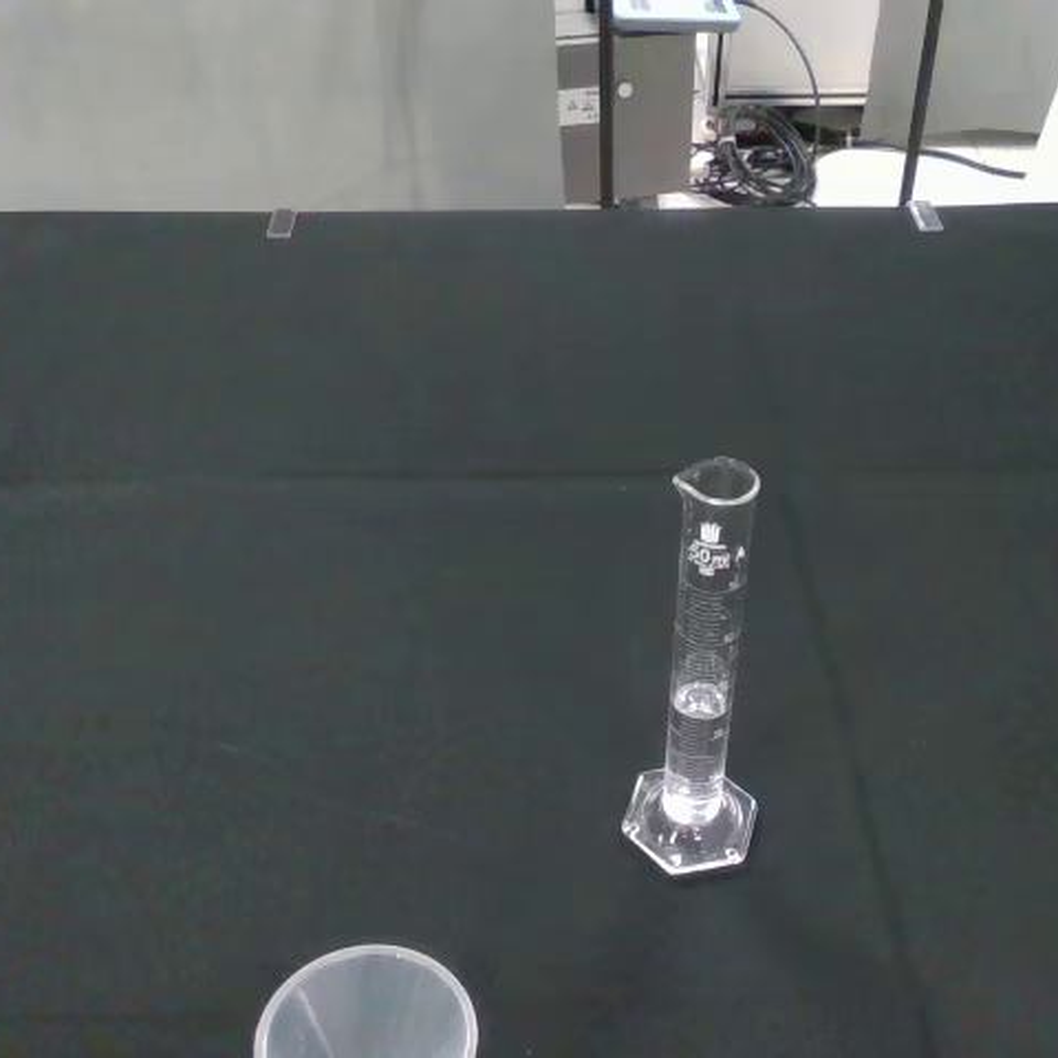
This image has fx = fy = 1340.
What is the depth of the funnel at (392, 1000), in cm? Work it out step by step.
Real size: about 5.7 cm
Edge pixels: (270, 1000), (470, 1000)
Apparent size = 470 - 270 = 200 px
Depth = focal length * real size / apparent size = 1340 * 5.7 / 200 = 38.2 cm
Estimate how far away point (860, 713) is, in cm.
66.6
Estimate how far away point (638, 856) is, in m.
0.599
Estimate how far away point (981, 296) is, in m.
0.974
